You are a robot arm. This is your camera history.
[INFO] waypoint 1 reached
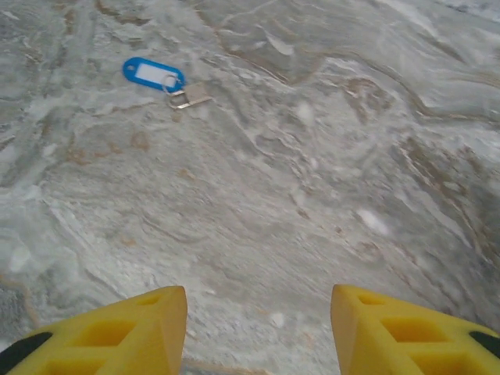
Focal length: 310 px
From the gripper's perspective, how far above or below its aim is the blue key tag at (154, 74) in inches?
up by 1.9 in
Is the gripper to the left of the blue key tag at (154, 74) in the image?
no
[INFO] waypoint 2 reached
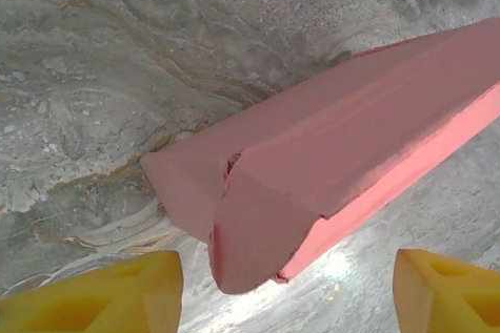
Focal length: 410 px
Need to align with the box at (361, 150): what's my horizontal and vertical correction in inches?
right by 0.8 in / up by 0.5 in
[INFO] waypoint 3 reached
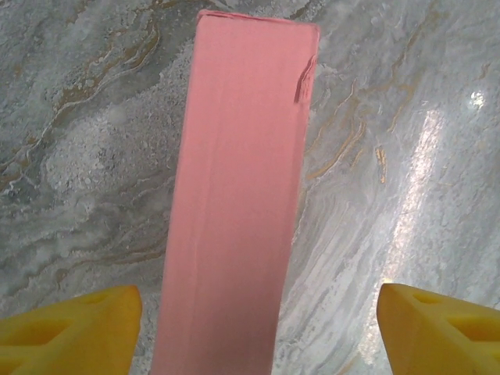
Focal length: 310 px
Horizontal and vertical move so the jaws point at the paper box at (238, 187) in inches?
left by 0.3 in / up by 1.1 in
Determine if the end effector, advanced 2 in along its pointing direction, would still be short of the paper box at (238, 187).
no
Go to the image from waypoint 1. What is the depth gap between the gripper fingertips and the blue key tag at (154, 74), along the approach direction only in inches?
roughly 7.6 in
